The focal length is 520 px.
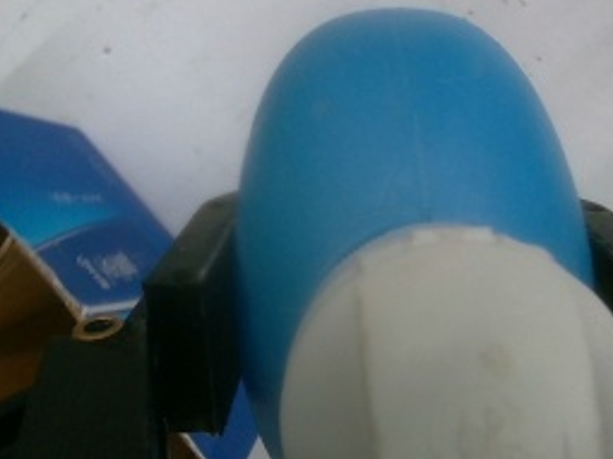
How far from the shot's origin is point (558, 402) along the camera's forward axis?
5.0 cm

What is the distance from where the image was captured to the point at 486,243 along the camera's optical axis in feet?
0.205

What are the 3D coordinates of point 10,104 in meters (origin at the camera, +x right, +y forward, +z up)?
(-0.224, 0.412, 0.096)

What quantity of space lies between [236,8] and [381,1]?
10.6cm

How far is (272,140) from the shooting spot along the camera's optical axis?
3.42 inches

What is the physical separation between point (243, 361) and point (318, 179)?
0.033m

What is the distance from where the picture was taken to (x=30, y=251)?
0.248 meters

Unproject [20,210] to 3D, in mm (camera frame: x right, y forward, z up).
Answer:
(-138, 264, 10)

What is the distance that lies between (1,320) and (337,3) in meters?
0.300

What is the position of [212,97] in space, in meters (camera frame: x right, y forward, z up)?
(-0.069, 0.391, 0.098)

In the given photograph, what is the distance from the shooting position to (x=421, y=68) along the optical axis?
8.4 cm

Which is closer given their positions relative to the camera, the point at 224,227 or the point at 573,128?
the point at 224,227

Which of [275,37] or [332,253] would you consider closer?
[332,253]

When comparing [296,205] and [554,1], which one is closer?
[296,205]

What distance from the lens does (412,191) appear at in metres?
0.071

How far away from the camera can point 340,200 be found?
7.4 centimetres

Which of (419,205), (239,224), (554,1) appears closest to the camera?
(419,205)

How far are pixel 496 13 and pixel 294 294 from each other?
358 millimetres

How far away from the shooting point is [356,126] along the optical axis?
7.8cm

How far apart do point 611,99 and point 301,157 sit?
36.3 cm

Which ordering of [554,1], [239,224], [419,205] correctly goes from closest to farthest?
[419,205]
[239,224]
[554,1]

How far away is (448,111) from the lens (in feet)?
0.256

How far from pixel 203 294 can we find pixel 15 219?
8.53 inches
